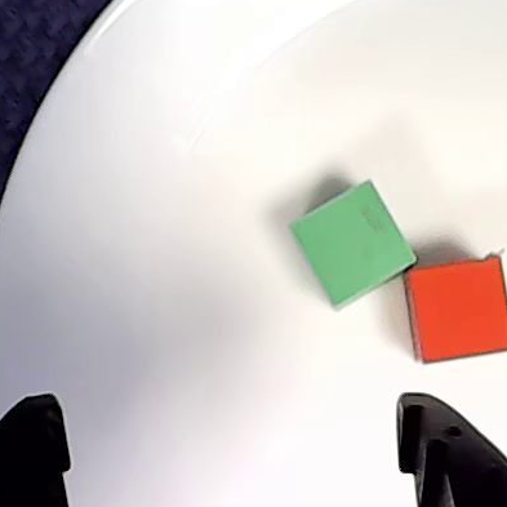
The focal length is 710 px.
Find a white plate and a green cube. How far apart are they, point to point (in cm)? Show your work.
White plate: pixel (496, 97), depth ~ 18.0 cm
Green cube: pixel (350, 239), depth ~ 16.2 cm
Gap across the image ~ 5.7 cm
Depth gap = 18.0 - 16.2 = 1.8 cm
Straight-line distance = sqrt(gap across the image**2 + depth gap**2) = sqrt(5.7**2 + 1.8**2) = 6.0 cm
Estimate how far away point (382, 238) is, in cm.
16.1
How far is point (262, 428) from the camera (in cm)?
17.3
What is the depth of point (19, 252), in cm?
15.7
